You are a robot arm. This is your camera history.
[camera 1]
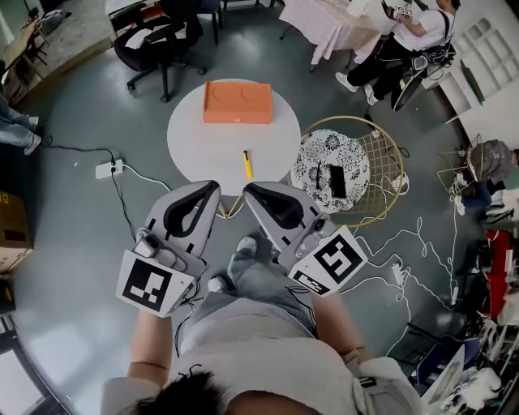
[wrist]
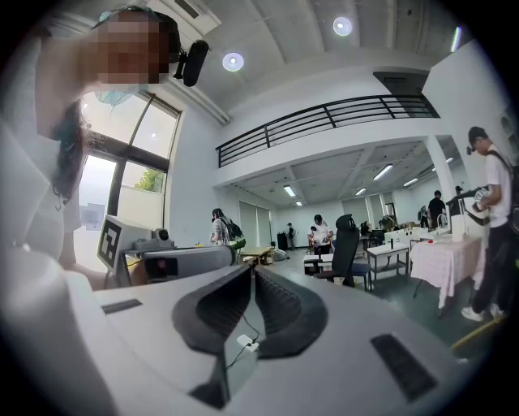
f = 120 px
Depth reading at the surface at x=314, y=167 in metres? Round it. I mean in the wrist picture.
~3.0 m.

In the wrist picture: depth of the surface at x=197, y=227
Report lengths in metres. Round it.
~2.6 m.

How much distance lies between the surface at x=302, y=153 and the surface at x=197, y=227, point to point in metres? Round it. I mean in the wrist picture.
~2.7 m.

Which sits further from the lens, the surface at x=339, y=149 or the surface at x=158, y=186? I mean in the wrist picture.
The surface at x=158, y=186.

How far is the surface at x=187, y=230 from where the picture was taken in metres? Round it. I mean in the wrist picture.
~2.3 m.

